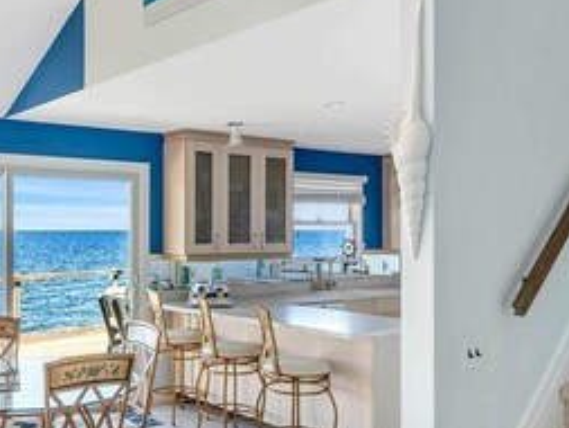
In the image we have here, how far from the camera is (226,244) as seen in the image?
20.6 ft

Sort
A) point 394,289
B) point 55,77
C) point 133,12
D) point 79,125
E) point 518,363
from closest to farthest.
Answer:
point 518,363
point 133,12
point 55,77
point 79,125
point 394,289

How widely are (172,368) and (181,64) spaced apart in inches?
135

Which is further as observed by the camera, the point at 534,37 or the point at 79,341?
the point at 79,341

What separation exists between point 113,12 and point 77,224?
256 centimetres

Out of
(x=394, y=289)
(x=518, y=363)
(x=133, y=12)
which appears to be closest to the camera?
(x=518, y=363)

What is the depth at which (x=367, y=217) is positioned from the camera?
8361mm

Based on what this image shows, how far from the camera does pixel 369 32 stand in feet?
9.91

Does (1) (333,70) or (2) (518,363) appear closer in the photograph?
(2) (518,363)

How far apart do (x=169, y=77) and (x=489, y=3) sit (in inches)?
69.2

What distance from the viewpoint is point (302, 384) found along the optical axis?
4838mm

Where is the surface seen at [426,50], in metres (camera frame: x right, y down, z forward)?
(0.43, -0.51, 2.33)

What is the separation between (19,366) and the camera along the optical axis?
12.4 feet

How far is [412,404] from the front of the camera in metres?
2.33

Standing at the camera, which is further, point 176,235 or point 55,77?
point 176,235

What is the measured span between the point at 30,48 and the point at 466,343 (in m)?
3.25

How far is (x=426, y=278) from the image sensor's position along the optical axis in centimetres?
230

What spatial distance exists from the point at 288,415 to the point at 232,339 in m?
0.91

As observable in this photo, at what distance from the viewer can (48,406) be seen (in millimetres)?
2837

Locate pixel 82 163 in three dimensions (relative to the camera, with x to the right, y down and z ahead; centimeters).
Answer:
(-172, -43, 562)

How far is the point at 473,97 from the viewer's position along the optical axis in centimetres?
249

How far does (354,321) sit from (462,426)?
2.67 meters

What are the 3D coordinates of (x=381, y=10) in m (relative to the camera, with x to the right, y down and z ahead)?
(0.34, -0.76, 2.73)
